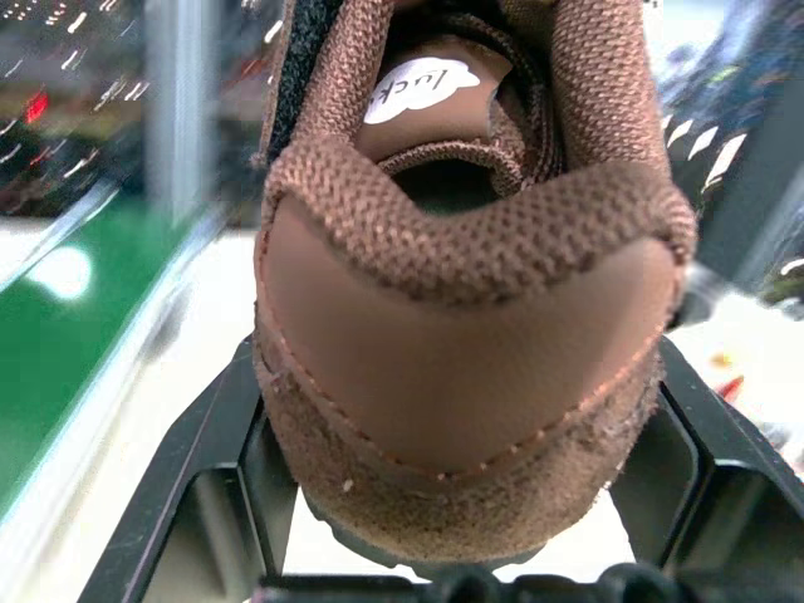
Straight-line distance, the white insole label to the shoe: 46 mm.
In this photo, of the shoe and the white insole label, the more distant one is the white insole label.
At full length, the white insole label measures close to 17 mm.
